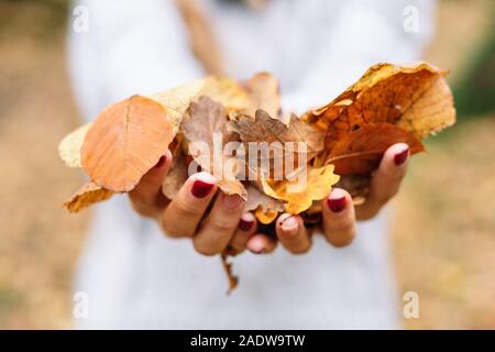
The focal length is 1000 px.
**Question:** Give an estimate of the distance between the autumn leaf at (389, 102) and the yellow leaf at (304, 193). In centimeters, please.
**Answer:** 7.4 centimetres.

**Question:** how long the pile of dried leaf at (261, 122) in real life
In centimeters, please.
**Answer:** 22.3 centimetres.

